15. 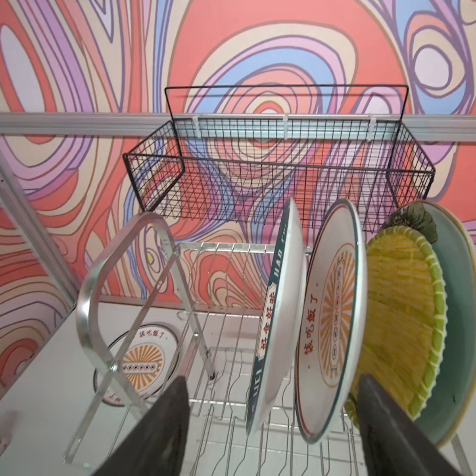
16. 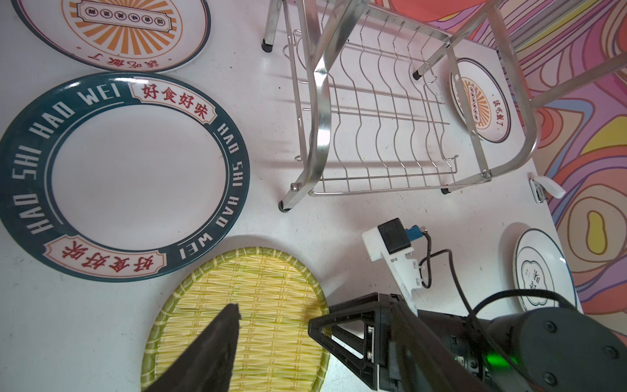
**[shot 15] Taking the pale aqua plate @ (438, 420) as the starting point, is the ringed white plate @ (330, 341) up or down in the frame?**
up

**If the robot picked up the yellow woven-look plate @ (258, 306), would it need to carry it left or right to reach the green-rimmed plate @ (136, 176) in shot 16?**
left

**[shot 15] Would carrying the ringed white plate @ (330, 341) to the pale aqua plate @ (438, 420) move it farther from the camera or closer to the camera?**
closer

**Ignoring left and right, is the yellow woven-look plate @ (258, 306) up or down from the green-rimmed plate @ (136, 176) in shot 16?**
down

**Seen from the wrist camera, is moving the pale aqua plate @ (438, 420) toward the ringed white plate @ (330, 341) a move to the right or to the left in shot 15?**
left

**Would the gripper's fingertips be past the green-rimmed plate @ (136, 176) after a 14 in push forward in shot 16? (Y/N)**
Y

